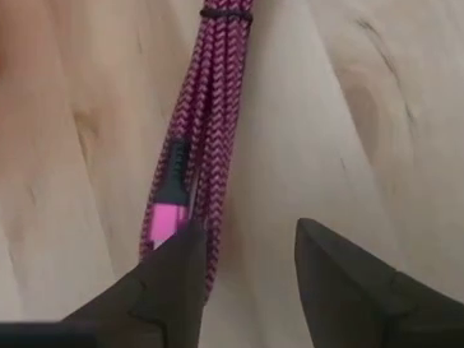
in-hand camera vertical offset from the gripper axis to the pink plug at (170, 217) (centimetres): 0.4 up
required lateral move for the pink plug at (170, 217): left
